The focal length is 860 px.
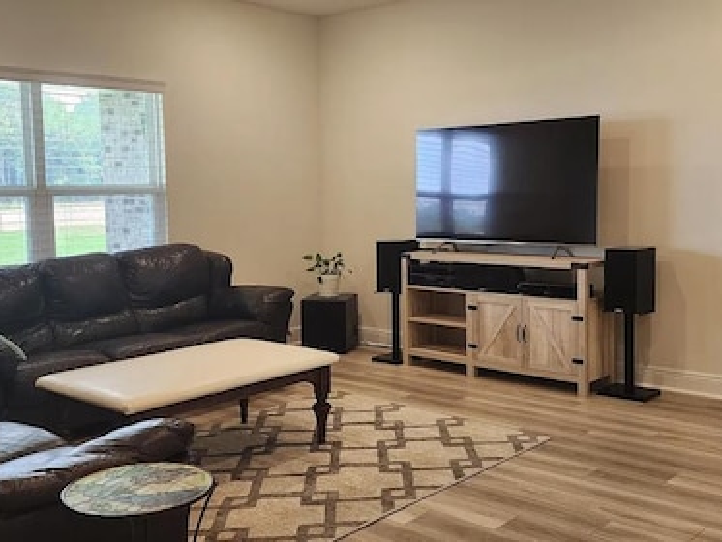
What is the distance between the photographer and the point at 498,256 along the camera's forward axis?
228 inches

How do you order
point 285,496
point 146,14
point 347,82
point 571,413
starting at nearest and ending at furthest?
1. point 285,496
2. point 571,413
3. point 146,14
4. point 347,82

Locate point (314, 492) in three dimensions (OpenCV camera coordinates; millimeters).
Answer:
(-199, 951, 3700)

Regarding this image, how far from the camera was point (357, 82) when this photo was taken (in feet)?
22.9

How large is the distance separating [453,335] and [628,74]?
225cm

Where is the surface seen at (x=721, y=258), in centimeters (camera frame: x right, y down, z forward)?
(216, -8, 516)

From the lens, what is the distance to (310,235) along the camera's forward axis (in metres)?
7.30

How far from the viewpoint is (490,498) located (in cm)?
362

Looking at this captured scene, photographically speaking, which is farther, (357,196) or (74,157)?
(357,196)

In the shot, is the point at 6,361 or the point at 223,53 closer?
the point at 6,361

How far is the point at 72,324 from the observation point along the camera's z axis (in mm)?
5127

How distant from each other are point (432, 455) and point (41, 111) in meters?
3.30

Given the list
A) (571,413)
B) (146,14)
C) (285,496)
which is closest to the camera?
(285,496)

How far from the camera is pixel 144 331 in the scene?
17.5 ft

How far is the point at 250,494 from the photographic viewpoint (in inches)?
145

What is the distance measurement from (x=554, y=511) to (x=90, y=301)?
10.1ft

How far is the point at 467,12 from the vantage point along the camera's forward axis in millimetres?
6197

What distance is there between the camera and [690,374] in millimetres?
5360

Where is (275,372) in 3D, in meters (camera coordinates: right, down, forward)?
(-0.40, 0.48, 4.07)

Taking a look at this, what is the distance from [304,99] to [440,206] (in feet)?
5.58

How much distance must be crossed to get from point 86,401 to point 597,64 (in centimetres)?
379

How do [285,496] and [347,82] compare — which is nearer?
[285,496]

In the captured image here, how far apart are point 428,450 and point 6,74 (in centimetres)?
340
